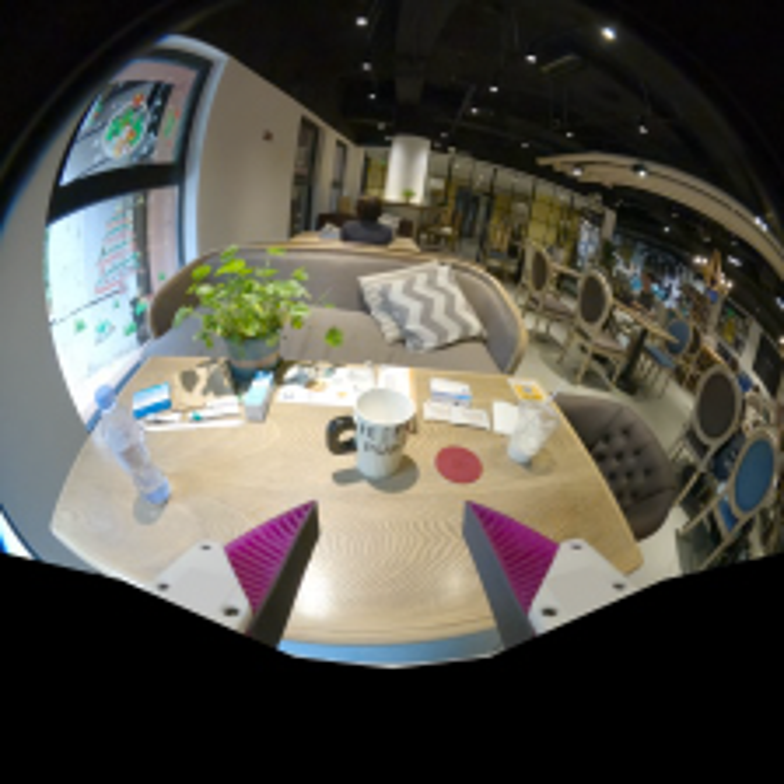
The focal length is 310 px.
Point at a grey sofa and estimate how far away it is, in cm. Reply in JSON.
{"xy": [334, 309], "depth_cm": 159.8}
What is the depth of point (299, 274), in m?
0.640
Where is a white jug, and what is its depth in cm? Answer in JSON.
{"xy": [379, 432], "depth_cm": 42.9}
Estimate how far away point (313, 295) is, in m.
1.561
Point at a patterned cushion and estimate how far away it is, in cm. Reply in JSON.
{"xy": [425, 306], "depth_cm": 136.4}
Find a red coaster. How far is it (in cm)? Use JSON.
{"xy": [460, 463], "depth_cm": 54.8}
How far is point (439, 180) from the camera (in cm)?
490.7
